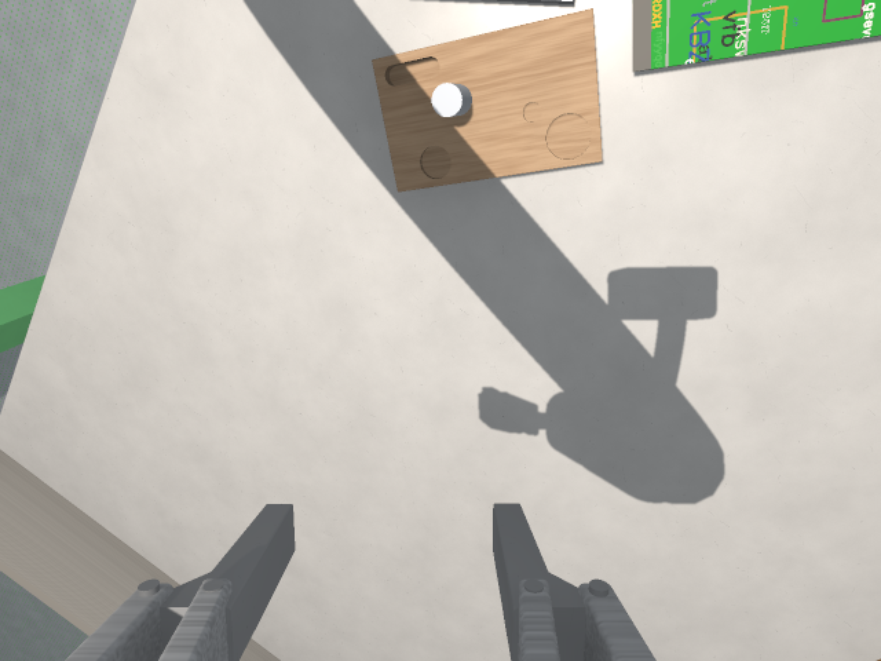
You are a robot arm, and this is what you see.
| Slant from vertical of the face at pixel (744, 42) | 90° |
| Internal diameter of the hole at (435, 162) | 27 mm |
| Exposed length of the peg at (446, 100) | 35 mm |
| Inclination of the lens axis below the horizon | 62° |
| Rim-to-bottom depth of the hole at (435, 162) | 5 mm |
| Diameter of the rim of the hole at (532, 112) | 14 mm |
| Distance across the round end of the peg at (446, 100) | 23 mm |
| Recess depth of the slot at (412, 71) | 10 mm |
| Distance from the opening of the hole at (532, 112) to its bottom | 3 mm |
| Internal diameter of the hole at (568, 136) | 34 mm |
